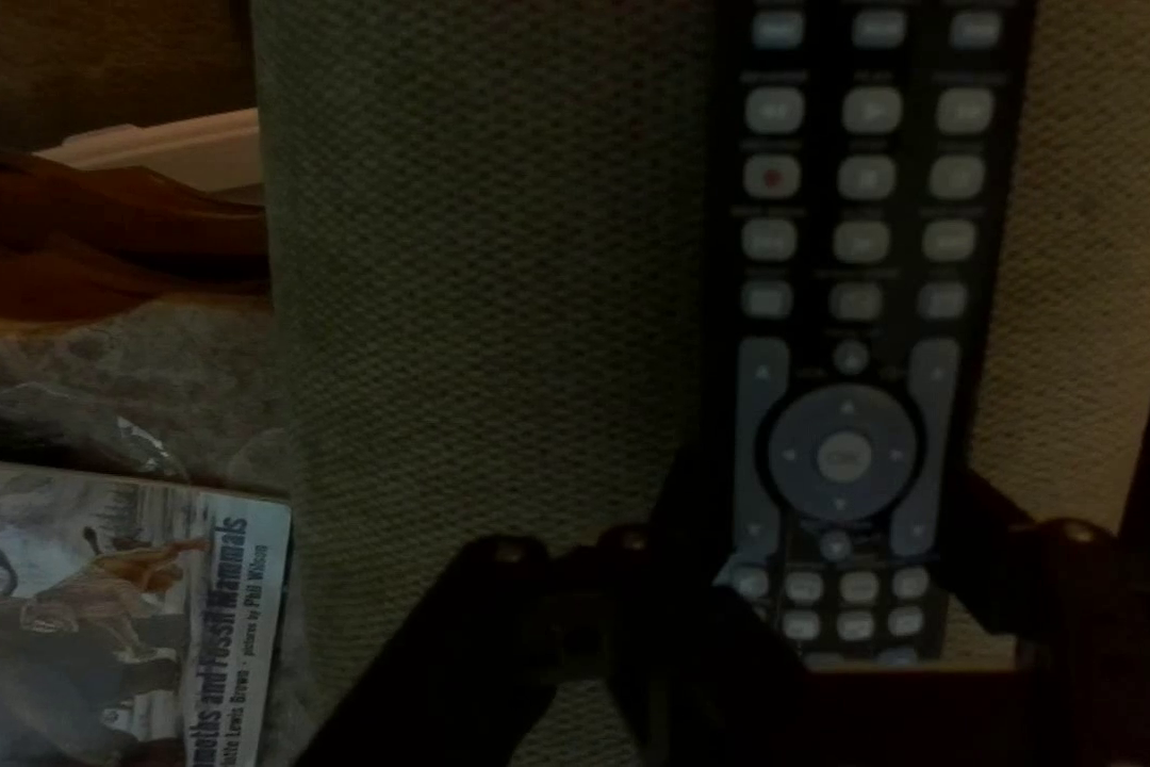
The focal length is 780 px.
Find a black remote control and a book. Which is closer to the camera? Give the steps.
Black remote control: pixel (867, 86), depth ≈ 12.3 cm
Book: pixel (134, 566), depth ≈ 29.7 cm
Depths: 12.3 < 29.7
Closer: black remote control
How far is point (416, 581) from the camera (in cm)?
18.7
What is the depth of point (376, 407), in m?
0.178
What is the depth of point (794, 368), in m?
0.136
